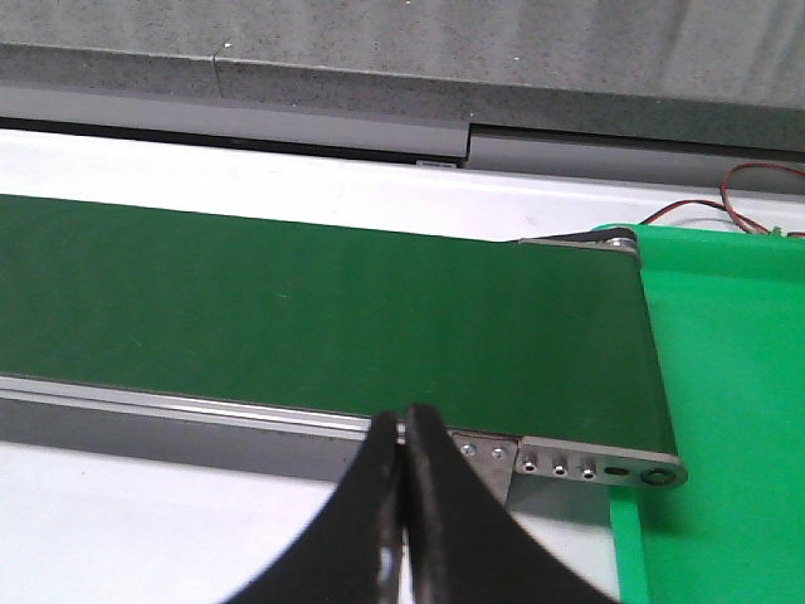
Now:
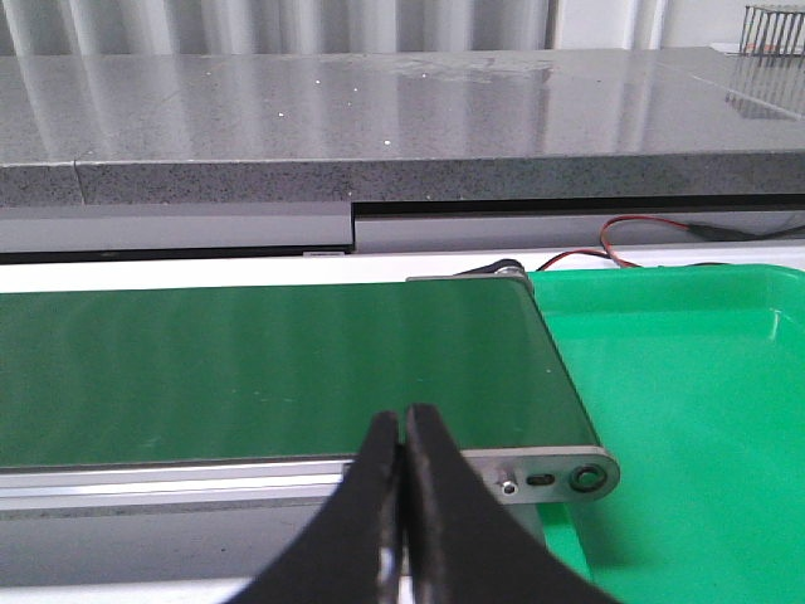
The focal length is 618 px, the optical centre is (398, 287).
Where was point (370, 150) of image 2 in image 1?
[498, 68]
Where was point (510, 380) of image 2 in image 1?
[604, 370]
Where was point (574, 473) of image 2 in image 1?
[646, 472]
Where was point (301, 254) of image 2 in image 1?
[414, 163]
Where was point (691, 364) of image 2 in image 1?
[781, 345]
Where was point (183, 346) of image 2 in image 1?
[318, 289]
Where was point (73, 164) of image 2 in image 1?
[212, 59]
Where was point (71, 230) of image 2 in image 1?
[206, 118]
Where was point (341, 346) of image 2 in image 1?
[454, 309]
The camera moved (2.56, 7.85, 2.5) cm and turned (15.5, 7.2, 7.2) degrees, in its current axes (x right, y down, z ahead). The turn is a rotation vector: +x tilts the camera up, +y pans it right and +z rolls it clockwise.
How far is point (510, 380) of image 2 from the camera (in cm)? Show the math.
In image 1: (604, 370)
Lens distortion: small
Without the rotation = (604, 370) rotated by (-15.5, -7.2, -7.2) degrees = (551, 521)
Shift in y = 521 - 380 = 141 px
Pixels from centre = 521 - 287 = 234 px
Depth = (focal length * move down - pixels from centre * move ahead) / shift = (618 * 7.85 - 234 * 2.5) / 141 = (4851.3 - 585) / 141 = 4266.3 / 141 = 30.3 cm
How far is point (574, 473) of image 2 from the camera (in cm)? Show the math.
In image 1: (646, 472)
Lens distortion: small
Without the rotation = (646, 472) rotated by (-15.5, -7.2, -7.2) degrees = (616, 629)
Shift in y = 629 - 473 = 156 px
Pixels from centre = 629 - 287 = 342 px
Depth = (focal length * move down - pixels from centre * move ahead) / shift = (618 * 7.85 - 342 * 2.5) / 156 = (4851.3 - 855) / 156 = 3996.3 / 156 = 25.6 cm
